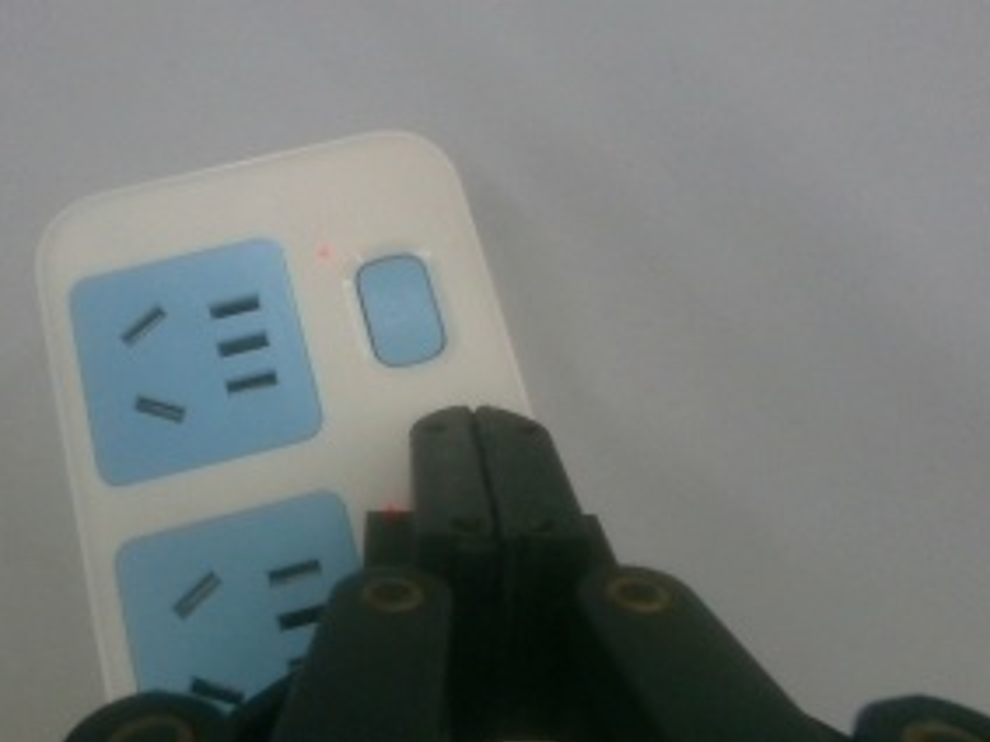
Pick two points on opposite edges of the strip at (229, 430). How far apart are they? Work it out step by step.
Physical span ≈ 7.0 cm
Endpoints: (67, 463), (520, 372)
Span in the image = √((520 - 67)² + (463 - 372)²) = 462 px
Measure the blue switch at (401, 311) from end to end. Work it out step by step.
Physical span ≈ 1.8 cm
Endpoints: (388, 258), (415, 367)
Span in the image = √((415 - 388)² + (367 - 258)²) = 112 px
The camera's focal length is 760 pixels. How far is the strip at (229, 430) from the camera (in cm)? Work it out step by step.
Distance from the camera = focal length × physical span / span in the image = 760 × 7.0 / 462 = 11.5 cm
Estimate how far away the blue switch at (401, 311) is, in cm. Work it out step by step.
Distance from the camera = focal length × physical span / span in the image = 760 × 1.8 / 112 = 12.2 cm
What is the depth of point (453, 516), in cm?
7.9
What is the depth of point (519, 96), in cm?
16.1
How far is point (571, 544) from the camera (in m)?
0.076
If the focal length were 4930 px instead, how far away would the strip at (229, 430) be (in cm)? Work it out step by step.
Distance from the camera = focal length × physical span / span in the image = 4930 × 7.0 / 462 = 74.7 cm
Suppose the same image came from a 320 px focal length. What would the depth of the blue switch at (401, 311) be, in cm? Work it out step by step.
Distance from the camera = focal length × physical span / span in the image = 320 × 1.8 / 112 = 5.1 cm
